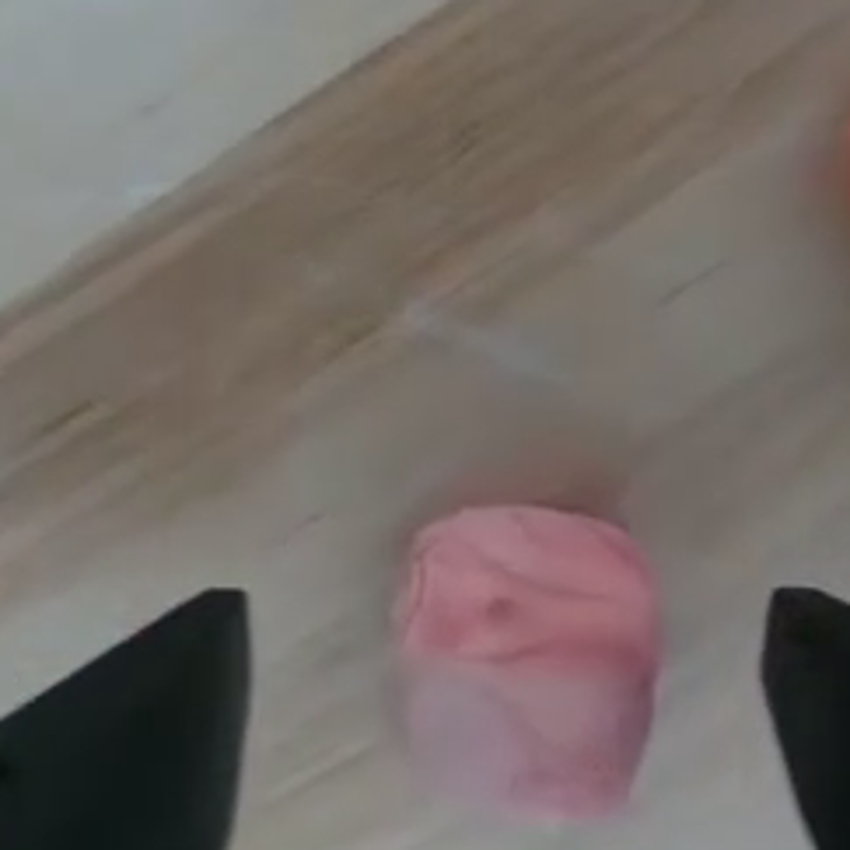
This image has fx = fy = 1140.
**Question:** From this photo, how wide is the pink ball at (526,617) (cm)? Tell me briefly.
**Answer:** To grasp the pink ball at (526,617), the gripper must open about 2.4 centimeters.

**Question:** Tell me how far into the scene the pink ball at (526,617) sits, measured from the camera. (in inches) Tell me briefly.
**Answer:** The z-distance from the camera to the pink ball at (526,617) is 4.1 inches.

